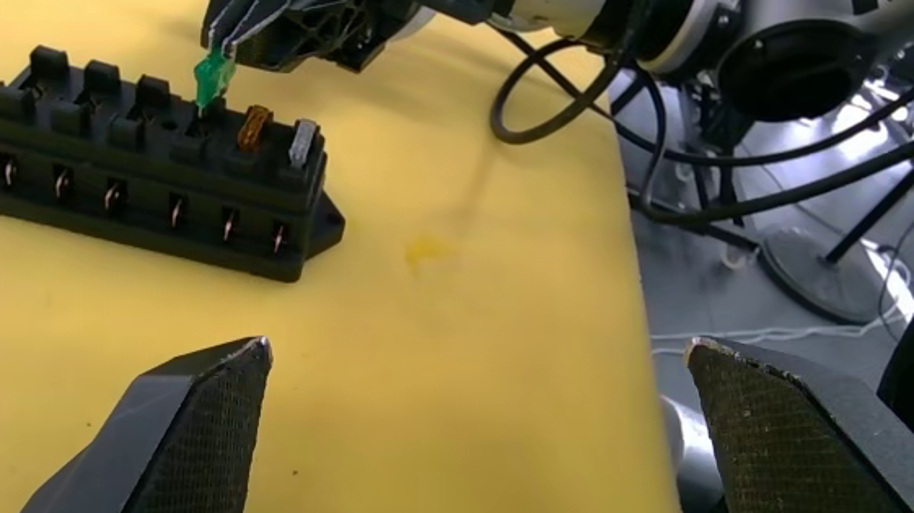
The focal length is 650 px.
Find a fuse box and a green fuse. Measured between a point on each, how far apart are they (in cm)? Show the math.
Fuse box: pixel (160, 181), depth ≈ 18.8 cm
Green fuse: pixel (210, 74), depth ≈ 17.5 cm
Difference in the image plane ≈ 3.3 cm
Depth difference = 18.8 - 17.5 = 1.3 cm
Total distance = sqrt(difference in the image plane^2 + depth difference^2) = sqrt(3.3^2 + 1.3^2) = 3.5 cm
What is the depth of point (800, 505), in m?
0.07
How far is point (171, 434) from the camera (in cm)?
6.9
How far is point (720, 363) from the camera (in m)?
0.10
